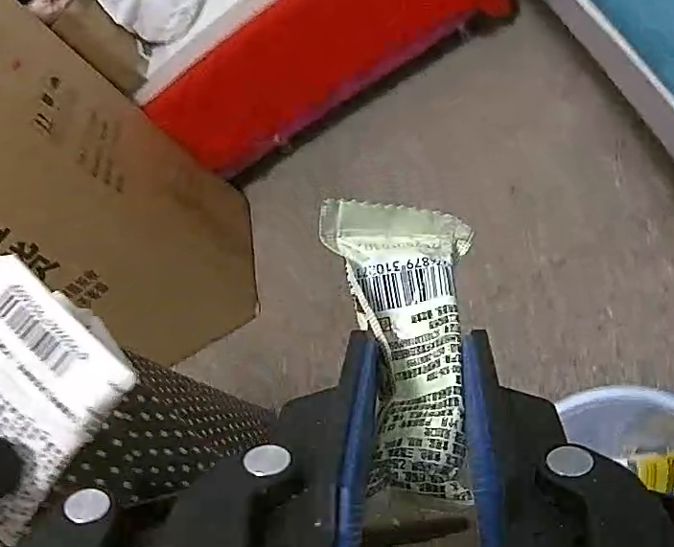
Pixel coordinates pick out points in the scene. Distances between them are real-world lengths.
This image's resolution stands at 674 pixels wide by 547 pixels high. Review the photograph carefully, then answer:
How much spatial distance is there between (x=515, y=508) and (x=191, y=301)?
115.2 cm

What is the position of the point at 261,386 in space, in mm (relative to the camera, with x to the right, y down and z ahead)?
(-150, 221, 1136)

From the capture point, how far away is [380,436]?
0.116m

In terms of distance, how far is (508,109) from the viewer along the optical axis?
107.3cm

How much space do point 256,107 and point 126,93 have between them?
29.6 cm

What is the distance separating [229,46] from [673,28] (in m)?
0.905

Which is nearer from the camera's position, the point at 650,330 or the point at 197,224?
the point at 650,330

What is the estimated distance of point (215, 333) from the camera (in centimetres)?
125.7

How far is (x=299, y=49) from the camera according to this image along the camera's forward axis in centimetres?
115.2

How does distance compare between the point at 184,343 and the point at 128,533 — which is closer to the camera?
the point at 128,533

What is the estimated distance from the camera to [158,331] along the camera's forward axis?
4.029 ft

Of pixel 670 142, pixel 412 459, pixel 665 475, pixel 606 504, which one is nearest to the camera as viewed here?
pixel 606 504

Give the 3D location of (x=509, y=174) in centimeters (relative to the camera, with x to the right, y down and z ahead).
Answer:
(30.4, -17.3, 100.5)

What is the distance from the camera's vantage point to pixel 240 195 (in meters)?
1.403

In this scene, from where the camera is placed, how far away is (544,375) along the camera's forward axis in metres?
0.812

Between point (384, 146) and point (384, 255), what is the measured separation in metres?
1.143

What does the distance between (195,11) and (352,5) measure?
14.60 inches

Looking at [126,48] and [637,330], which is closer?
[637,330]

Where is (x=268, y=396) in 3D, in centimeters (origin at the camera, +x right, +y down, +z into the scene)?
(-13.2, 23.4, 110.8)

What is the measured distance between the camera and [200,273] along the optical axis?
1.139 m

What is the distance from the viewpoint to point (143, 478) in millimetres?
324

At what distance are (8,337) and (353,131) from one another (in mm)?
1223

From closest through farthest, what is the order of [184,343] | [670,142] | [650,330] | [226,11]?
[670,142] < [650,330] < [226,11] < [184,343]
